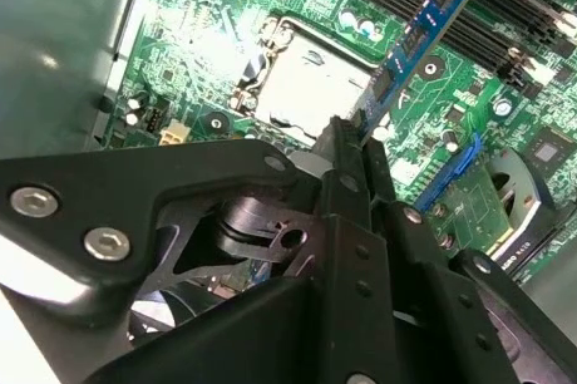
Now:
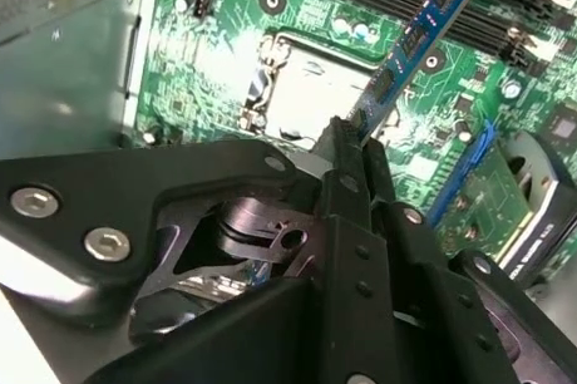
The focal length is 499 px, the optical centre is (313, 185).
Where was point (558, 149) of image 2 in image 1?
[540, 172]
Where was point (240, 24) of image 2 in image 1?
[245, 1]
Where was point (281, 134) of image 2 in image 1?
[270, 120]
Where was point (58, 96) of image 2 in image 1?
[45, 46]
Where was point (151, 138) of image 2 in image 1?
[135, 105]
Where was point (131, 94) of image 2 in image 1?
[120, 57]
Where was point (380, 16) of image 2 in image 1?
[388, 16]
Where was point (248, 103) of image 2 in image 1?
[242, 83]
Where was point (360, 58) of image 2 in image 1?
[361, 54]
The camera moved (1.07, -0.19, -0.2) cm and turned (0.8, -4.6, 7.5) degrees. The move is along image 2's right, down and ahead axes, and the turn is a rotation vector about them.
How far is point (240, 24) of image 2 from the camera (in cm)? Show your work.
Same point in image 1: (245, 1)
Lens distortion: small
With the camera's turn undone = (245, 1) rotated by (-0.8, 4.6, -7.5) degrees = (263, 18)
Disparity in x = 263 − 240 = 23 px
Pixels from centre = 263 − 313 = -50 px
Depth = (focal length × move right − pixels from centre × move ahead) ÷ disparity = (499 × 1.07 − (-50) × (-0.2)) ÷ 23 = (533.93 − 10) ÷ 23 = 523.93 ÷ 23 = 22.8 cm
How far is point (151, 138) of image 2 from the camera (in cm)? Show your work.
Same point in image 1: (135, 105)
Lens distortion: small
With the camera's turn undone = (135, 105) rotated by (-0.8, 4.6, -7.5) degrees = (171, 135)
Disparity in x = 171 − 151 = 20 px
Pixels from centre = 171 − 313 = -142 px
Depth = (focal length × move right − pixels from centre × move ahead) ÷ disparity = (499 × 1.07 − (-142) × (-0.2)) ÷ 20 = (533.93 − 28.4) ÷ 20 = 505.53 ÷ 20 = 25.3 cm
